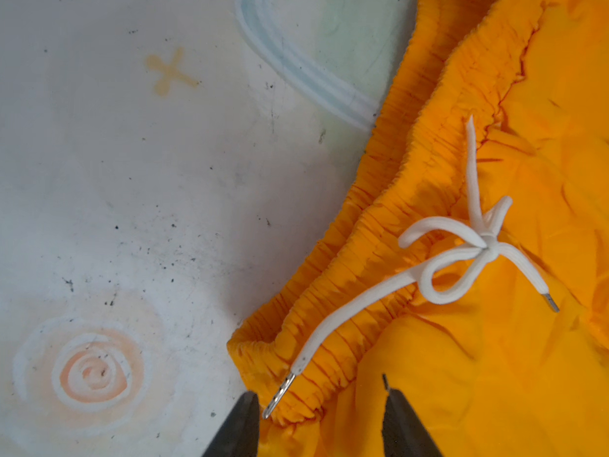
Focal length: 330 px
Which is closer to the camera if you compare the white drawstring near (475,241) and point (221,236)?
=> The white drawstring near (475,241).
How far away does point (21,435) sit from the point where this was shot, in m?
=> 0.147 m.
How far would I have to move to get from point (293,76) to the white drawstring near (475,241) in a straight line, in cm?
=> 11.9 cm.
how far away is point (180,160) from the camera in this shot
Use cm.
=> 16.2 cm.
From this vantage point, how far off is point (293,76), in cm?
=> 17.5 cm.
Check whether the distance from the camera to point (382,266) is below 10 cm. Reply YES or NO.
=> NO.
